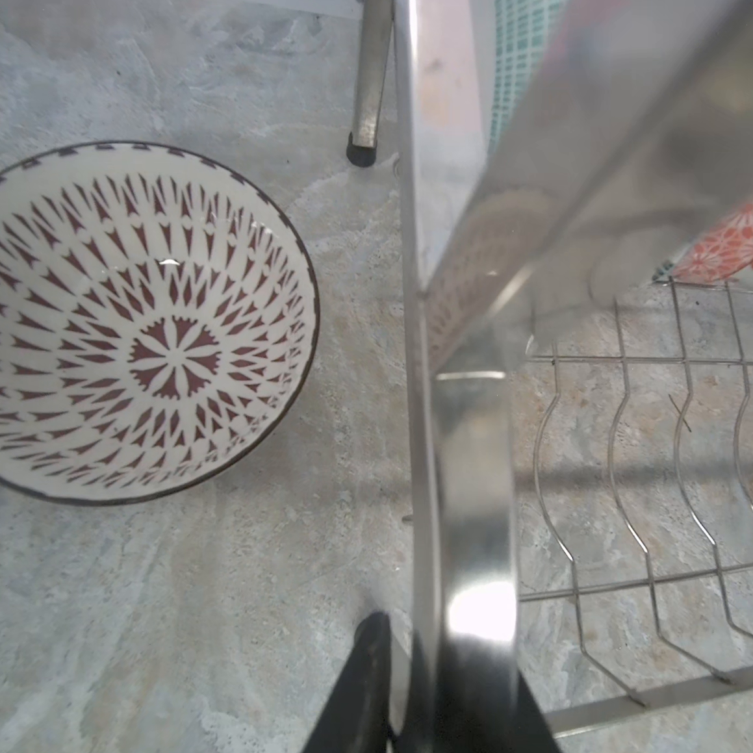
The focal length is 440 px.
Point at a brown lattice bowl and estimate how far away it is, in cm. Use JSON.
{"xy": [108, 314], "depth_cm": 17.4}
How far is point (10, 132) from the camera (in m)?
0.197
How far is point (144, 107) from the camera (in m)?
0.216
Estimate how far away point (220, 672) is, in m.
0.170
